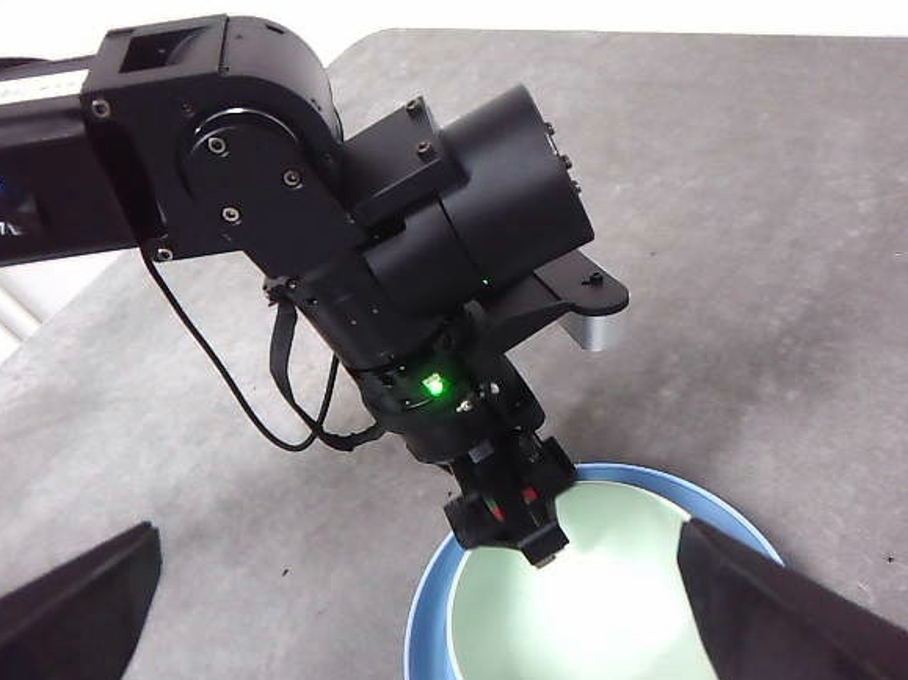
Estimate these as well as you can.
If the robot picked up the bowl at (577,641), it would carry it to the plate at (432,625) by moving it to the left in the frame.
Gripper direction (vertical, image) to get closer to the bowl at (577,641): down.
